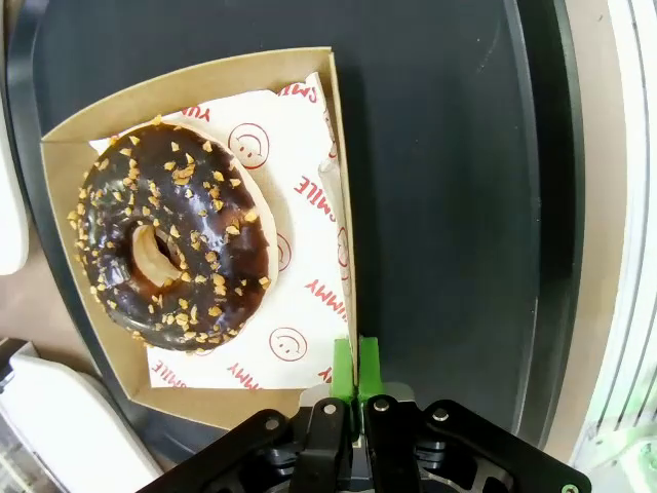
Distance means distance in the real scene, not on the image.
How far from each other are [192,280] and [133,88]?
0.070 metres

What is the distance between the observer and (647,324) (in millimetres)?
260

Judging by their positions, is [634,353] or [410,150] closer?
[410,150]

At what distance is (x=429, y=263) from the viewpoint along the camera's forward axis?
14.6cm

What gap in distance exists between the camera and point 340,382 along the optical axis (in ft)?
0.382

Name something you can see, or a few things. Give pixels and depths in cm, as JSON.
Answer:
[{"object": "black tray", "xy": [441, 205], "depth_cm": 13.6}, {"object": "donut", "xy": [169, 236], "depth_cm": 11.8}]

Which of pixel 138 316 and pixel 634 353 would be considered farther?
pixel 634 353

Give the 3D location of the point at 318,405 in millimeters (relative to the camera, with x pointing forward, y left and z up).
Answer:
(103, 3, -45)

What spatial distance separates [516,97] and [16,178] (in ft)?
0.826

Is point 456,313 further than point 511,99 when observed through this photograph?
Yes

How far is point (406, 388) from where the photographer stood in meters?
0.116

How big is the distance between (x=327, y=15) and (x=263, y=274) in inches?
3.83

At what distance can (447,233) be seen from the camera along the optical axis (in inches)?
5.50

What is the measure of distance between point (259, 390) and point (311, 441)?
0.086m

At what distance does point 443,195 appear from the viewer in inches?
5.29

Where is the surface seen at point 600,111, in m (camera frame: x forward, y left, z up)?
(0.106, -0.102, 0.053)

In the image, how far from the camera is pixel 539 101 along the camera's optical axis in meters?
0.112

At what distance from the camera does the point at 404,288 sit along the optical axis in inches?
5.99
